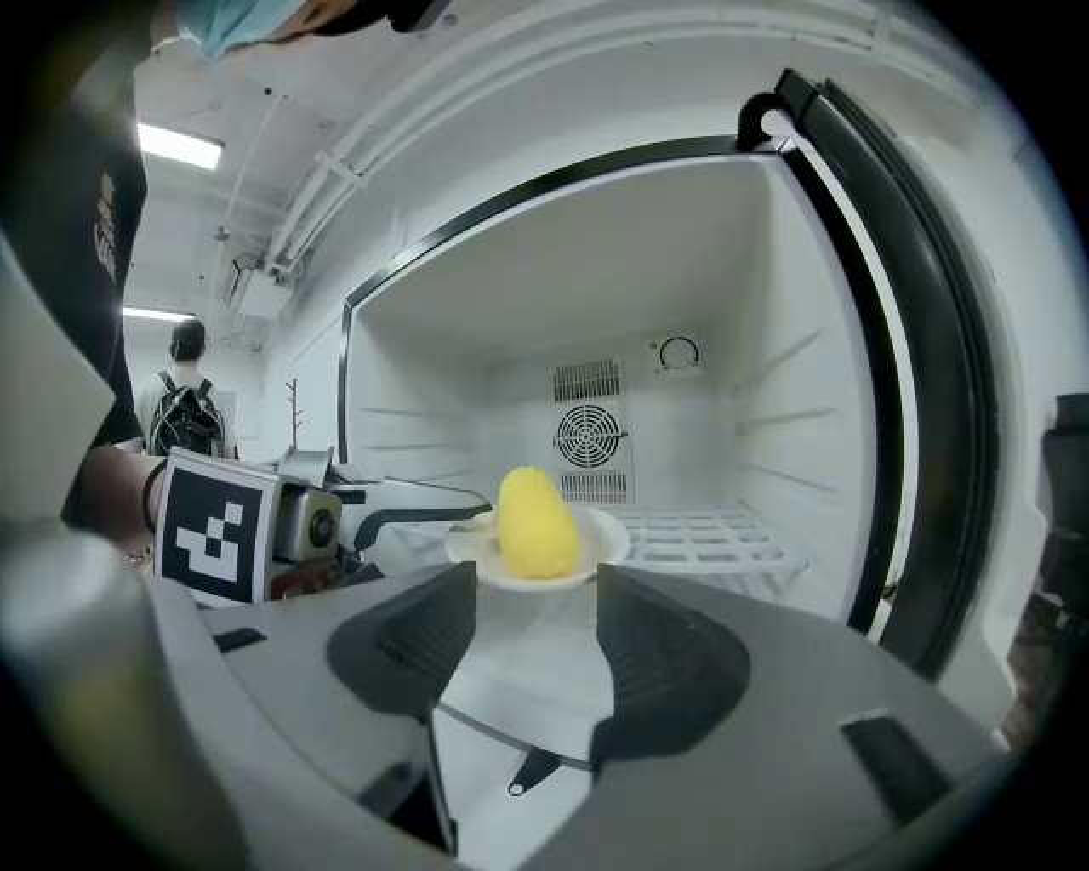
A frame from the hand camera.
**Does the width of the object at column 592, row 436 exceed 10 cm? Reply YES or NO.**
NO

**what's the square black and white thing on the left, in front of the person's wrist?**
It's a printed fiducial marker tag mounted on the other gripper.

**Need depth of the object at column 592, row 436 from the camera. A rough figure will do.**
about 32 cm

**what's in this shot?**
A gripper's view into an open, mostly empty white fridge with a yellow item on a white plate, plus another gripper with a marker tag at left and someone wearing a backpack in the background.

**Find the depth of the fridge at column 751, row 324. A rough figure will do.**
about 16 cm

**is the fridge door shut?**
No, it's open.

